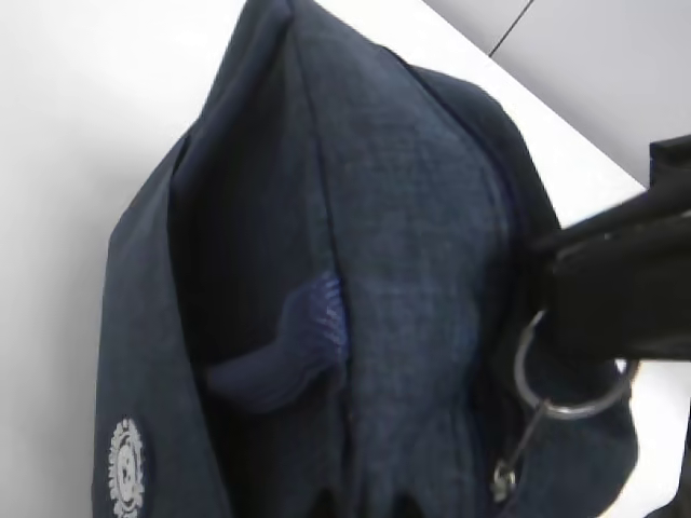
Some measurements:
1. How much distance separates the camera from the surface at (373,112)? Roughly is fine. Use a full sentence.
Judging by eye, the surface at (373,112) is 5 in from the camera.
2. What's nearer the camera in this picture, the surface at (204,232) or the surface at (552,123)? Use a full sentence.
For the surface at (204,232) versus the surface at (552,123), closer to the camera is the surface at (204,232).
3. Depth check: is the surface at (381,364) in front of the surface at (645,54) from the camera's point of view? Write 1 for yes and 0 for no.
1
